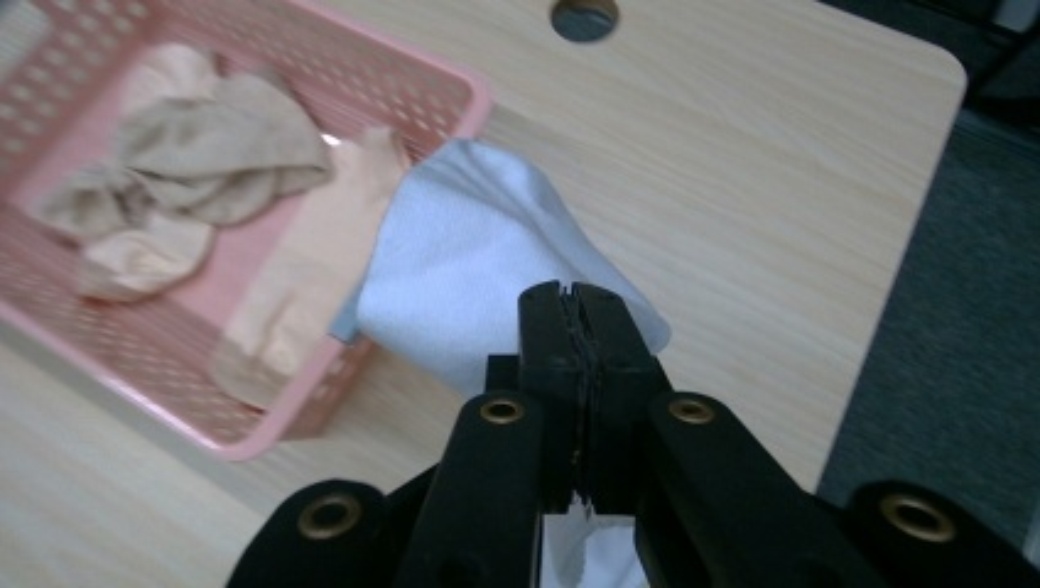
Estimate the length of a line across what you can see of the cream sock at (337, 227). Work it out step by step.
Actual span ≈ 17.5 cm
Opposite edges: (237, 395), (395, 132)
Span in pixels = sqrt((395 - 237)^2 + (395 - 132)^2) = 307 px
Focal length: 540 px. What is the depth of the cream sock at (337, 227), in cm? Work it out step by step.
Distance = focal length * actual span / span in pixels = 540 * 17.5 / 307 = 30.8 cm
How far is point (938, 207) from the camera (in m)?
1.04
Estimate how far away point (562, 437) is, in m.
0.08
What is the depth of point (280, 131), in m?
0.33
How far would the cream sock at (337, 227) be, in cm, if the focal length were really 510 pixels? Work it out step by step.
Distance = focal length * actual span / span in pixels = 510 * 17.5 / 307 = 29.1 cm
